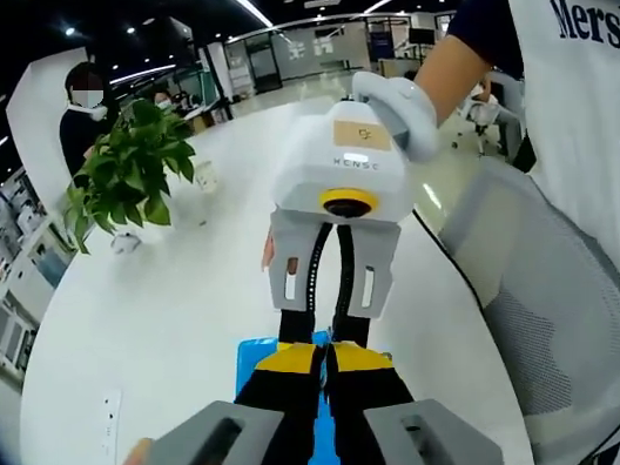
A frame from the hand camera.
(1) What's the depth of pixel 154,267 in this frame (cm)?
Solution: Around 49 centimeters.
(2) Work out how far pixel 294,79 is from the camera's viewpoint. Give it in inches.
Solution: Around 201 inches.
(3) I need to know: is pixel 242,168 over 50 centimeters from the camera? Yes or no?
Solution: Yes.
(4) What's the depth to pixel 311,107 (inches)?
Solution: Around 50 inches.
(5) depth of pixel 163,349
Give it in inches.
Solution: Around 13 inches.
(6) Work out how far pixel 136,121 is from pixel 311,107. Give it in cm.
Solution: Around 105 centimeters.
